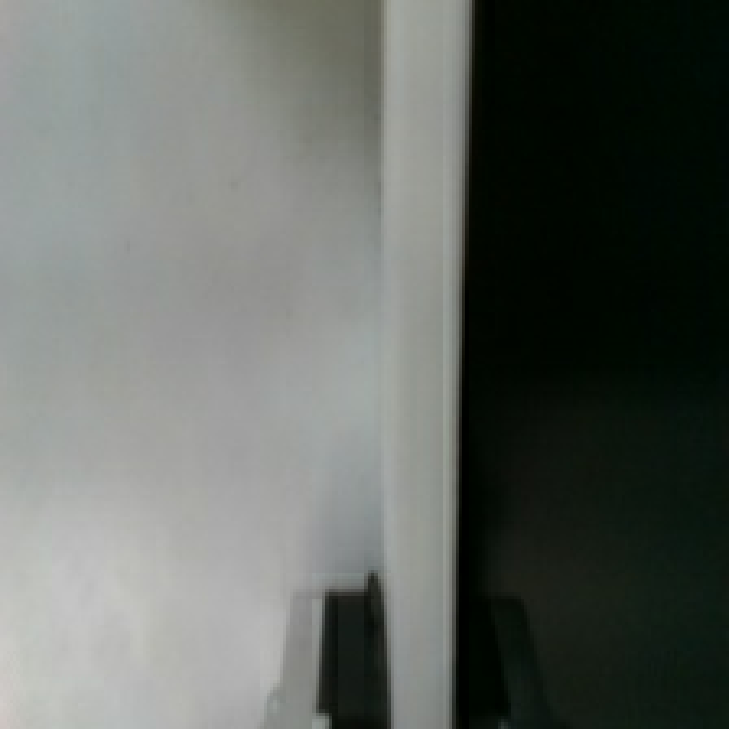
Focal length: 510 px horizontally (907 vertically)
**Question:** For this image, determine the depth of the spot at (x=688, y=177). Roughly is fine.
**Answer:** approx. 8 centimeters

**Question:** Where along the depth axis is the spot at (x=711, y=154), counting from the camera? Roughly is fine.
**Answer:** approx. 8 centimeters

